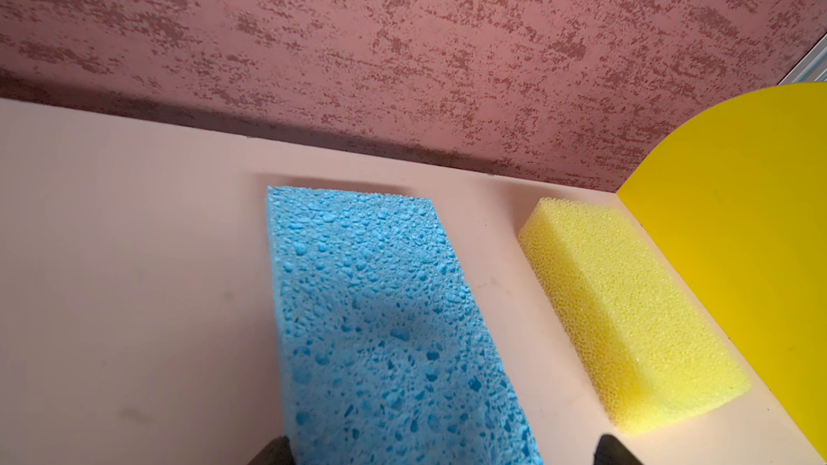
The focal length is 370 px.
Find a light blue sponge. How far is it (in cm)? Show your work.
Pixel: (376, 331)
Opposite edges: (280, 376), (497, 351)
Span in the image = sqrt((497 - 280)**2 + (376 - 351)**2) = 218 px
True span ~ 7.5 cm
Distance = focal length * true span / span in the image = 370 * 7.5 / 218 = 12.7 cm
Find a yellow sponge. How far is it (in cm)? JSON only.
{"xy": [625, 308], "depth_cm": 16.8}
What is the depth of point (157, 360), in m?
0.11
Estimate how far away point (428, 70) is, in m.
0.34
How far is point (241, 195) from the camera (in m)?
0.16
